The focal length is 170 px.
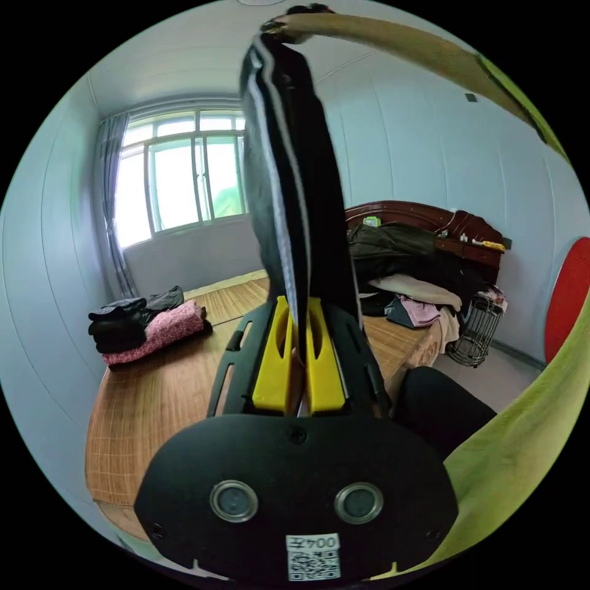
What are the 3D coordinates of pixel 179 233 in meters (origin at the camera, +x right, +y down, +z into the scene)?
(-1.606, -0.913, 1.951)

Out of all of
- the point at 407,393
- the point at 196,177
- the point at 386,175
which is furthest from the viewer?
the point at 196,177

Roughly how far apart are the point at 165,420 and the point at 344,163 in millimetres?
2851

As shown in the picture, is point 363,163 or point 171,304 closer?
point 171,304

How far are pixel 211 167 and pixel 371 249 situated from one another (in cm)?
262.4

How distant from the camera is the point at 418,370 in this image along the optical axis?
466mm

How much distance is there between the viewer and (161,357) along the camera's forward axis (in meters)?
0.69

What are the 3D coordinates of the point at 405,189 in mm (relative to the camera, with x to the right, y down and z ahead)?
(1153, -1166, 1396)

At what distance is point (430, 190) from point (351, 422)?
204.9 cm

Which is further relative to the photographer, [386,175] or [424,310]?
[386,175]

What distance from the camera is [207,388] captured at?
536mm

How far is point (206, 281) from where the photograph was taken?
231.5cm

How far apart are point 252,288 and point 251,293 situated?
105mm

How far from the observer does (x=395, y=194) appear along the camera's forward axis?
1511 mm

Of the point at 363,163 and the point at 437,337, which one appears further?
the point at 363,163

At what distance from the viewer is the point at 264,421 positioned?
49 mm

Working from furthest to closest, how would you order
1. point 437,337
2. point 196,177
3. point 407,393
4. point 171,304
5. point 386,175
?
point 196,177 → point 386,175 → point 171,304 → point 437,337 → point 407,393

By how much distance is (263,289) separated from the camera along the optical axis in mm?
1408

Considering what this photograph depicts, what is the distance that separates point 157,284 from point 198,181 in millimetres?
1598

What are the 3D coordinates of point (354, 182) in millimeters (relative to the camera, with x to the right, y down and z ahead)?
(750, -1498, 1851)

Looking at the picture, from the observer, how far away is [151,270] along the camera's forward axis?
183.8cm

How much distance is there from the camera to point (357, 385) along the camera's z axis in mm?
66

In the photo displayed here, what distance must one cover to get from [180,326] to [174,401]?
0.40 meters
